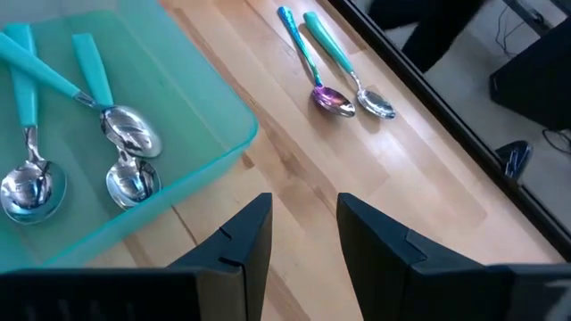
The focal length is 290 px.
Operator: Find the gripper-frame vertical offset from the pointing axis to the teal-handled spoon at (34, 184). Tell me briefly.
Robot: It's 1.3 inches down in the gripper's frame.
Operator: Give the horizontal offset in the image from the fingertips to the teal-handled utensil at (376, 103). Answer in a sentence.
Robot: I need to move sideways to line up with the teal-handled utensil at (376, 103), and the move is 4.1 inches to the right.
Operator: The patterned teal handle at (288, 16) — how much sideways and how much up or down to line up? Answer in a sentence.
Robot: The alignment correction needed for the patterned teal handle at (288, 16) in the gripper's own frame is 0.2 inches to the left and 4.0 inches up.
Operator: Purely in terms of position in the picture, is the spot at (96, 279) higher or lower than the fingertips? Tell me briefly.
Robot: The spot at (96, 279) is lower in the picture.
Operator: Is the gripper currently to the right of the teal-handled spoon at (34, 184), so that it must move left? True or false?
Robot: True
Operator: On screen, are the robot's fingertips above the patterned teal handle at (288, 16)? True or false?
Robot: False.
